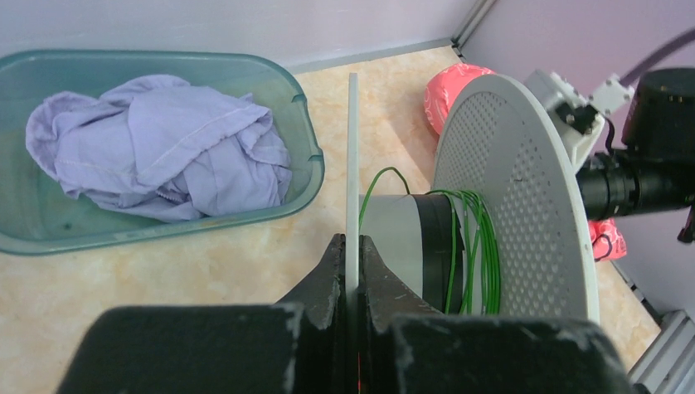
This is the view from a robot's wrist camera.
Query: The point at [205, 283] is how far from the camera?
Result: 17.3 inches
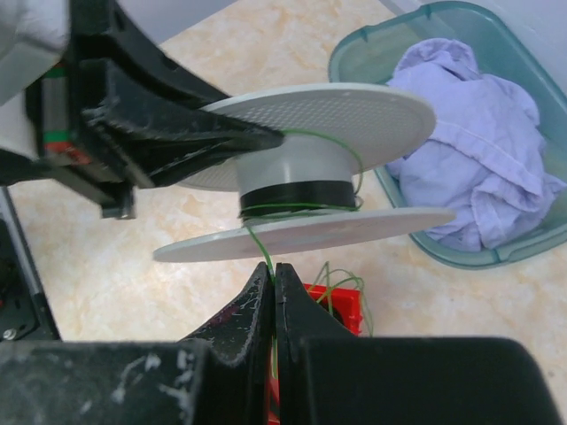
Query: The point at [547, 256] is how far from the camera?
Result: 18.7 inches
